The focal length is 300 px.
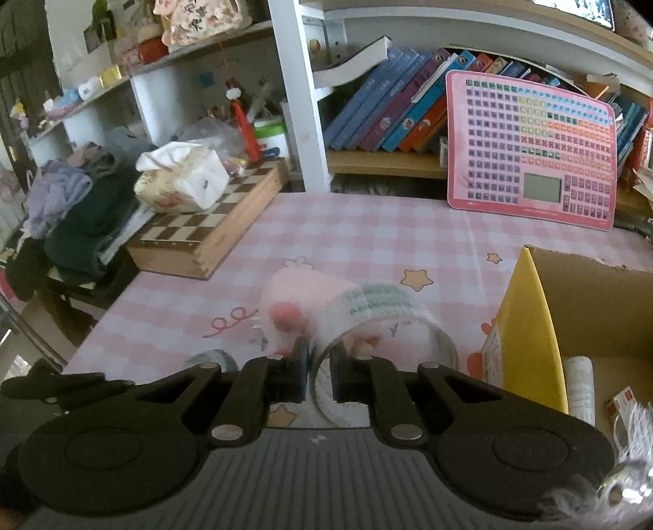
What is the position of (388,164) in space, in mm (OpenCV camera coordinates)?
(120, -177, 474)

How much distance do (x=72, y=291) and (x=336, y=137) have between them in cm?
56.5

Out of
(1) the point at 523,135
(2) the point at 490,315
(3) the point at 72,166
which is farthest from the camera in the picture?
(3) the point at 72,166

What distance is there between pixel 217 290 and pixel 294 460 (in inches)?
12.96

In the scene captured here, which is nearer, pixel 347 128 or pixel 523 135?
pixel 523 135

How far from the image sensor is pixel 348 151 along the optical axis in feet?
1.740

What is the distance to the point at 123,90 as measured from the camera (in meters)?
0.762

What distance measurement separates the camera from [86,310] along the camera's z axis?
57.5 centimetres

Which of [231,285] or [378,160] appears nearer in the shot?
[231,285]

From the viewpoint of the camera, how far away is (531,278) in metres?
0.149

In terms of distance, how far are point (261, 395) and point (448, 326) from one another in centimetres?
24.2

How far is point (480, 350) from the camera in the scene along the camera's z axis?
0.243 metres

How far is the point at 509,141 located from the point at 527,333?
1.159ft

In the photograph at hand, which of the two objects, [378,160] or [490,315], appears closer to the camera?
[490,315]

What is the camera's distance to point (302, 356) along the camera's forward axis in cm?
10.2

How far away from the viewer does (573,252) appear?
0.310 metres

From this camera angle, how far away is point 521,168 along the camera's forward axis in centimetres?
36.2

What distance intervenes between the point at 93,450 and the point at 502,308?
241 mm

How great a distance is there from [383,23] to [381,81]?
0.714 feet

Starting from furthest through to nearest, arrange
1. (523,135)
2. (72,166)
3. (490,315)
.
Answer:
1. (72,166)
2. (523,135)
3. (490,315)

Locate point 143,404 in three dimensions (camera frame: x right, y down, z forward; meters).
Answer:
(-0.042, 0.032, 0.060)

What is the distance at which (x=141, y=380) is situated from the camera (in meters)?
0.267

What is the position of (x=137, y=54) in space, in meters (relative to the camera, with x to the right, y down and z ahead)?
(-0.400, -0.484, 0.460)
